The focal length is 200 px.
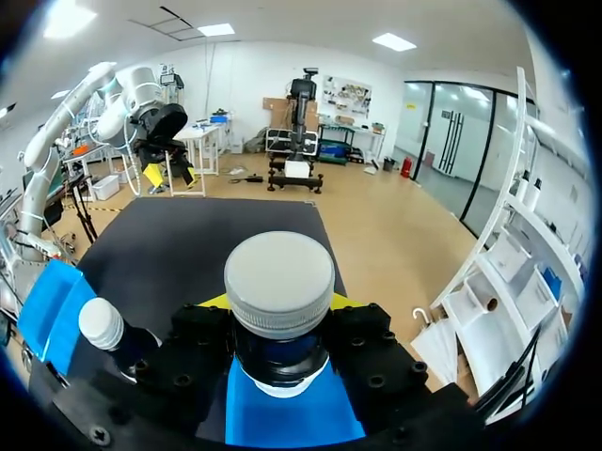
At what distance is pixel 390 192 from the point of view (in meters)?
2.899

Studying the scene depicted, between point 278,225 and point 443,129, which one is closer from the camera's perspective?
point 278,225

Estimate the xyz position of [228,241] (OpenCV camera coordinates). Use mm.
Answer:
(-151, 54, 469)

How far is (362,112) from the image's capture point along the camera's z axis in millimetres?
3791

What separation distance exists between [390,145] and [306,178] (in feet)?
10.416

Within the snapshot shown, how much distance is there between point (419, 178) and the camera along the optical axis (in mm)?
3494

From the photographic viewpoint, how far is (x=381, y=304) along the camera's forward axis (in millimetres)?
1215

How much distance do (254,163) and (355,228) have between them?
2.110 metres

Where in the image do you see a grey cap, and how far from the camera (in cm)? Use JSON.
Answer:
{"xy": [279, 278], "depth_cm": 7.1}

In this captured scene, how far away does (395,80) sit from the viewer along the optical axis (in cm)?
329.6

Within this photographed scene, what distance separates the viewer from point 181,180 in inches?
96.75

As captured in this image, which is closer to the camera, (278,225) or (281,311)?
(281,311)

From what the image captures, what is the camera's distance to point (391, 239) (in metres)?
1.874

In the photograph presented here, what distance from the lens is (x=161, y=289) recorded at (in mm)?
319

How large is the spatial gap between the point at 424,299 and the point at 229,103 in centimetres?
445.6

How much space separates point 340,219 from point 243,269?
2103 millimetres

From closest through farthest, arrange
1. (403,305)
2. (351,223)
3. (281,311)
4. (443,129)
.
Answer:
(281,311)
(403,305)
(351,223)
(443,129)

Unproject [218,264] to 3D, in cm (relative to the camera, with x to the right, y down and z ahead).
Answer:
(-15.3, 9.6, 40.2)
